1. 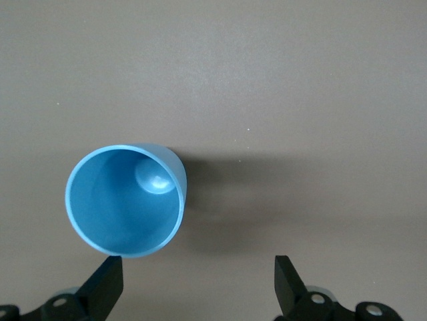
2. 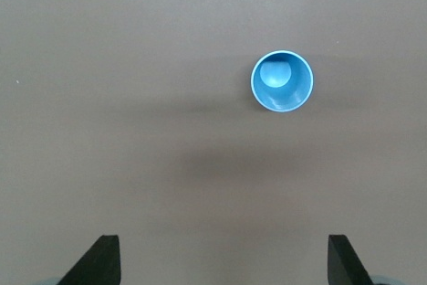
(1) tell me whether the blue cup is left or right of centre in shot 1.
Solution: left
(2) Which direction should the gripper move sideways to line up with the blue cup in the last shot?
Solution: right
